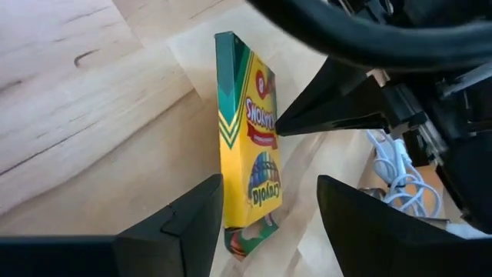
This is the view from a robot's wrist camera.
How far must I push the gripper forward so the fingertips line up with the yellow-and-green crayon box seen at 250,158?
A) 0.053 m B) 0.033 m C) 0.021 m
C
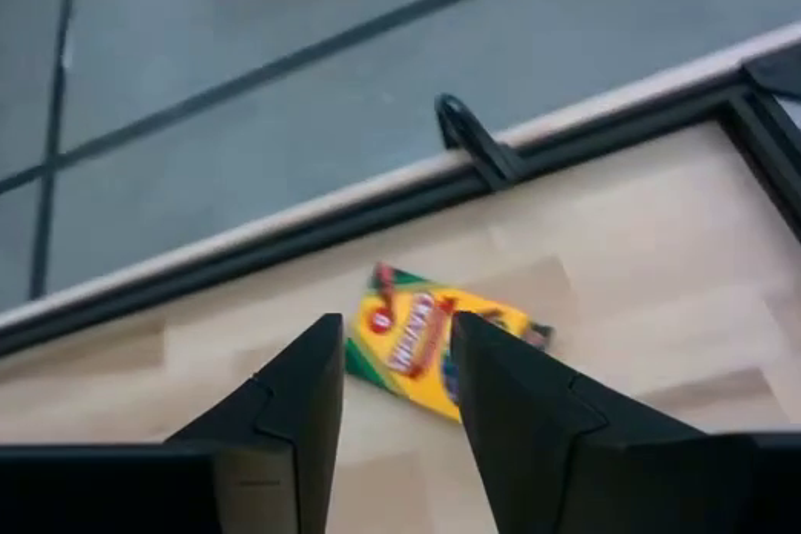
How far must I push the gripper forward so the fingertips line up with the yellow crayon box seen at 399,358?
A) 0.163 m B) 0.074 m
A
